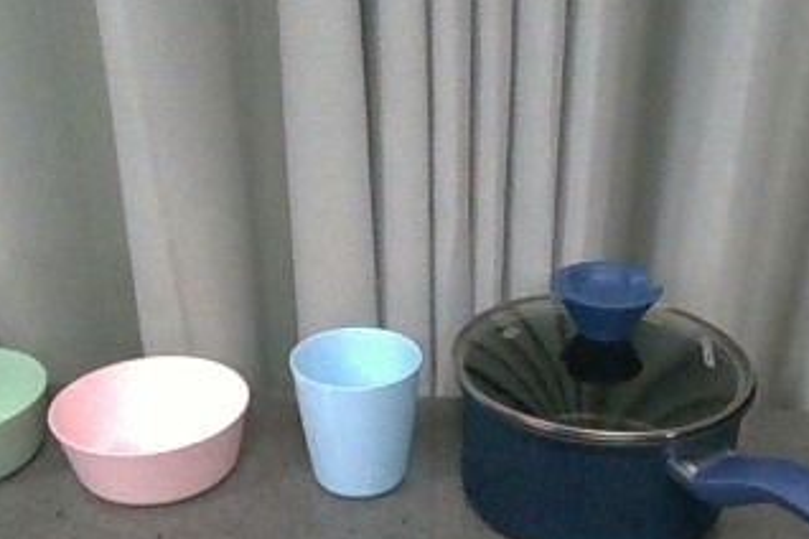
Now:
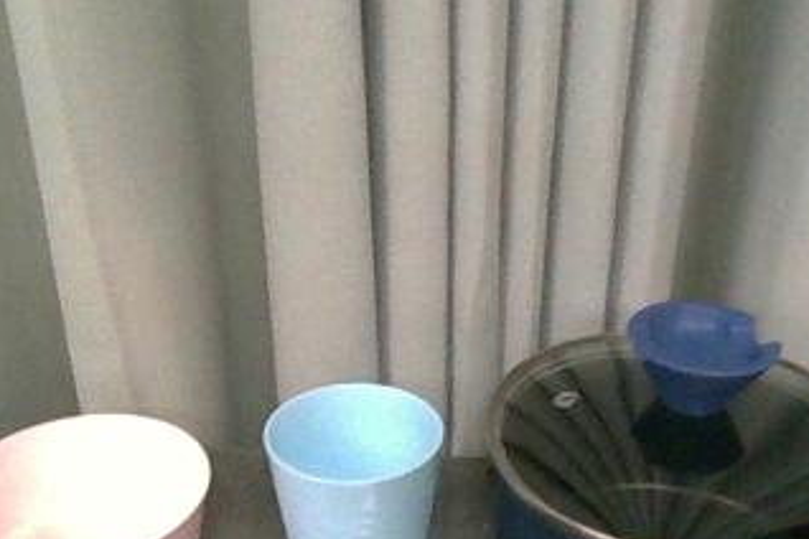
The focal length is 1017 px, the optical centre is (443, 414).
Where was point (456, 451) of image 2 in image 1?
[439, 389]
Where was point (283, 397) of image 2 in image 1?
[304, 347]
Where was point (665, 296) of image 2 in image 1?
[590, 261]
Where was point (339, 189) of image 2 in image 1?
[348, 182]
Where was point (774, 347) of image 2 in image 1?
[659, 289]
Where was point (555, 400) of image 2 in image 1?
[504, 333]
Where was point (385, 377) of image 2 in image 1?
[383, 331]
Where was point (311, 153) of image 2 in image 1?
[327, 155]
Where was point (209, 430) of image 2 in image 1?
[246, 376]
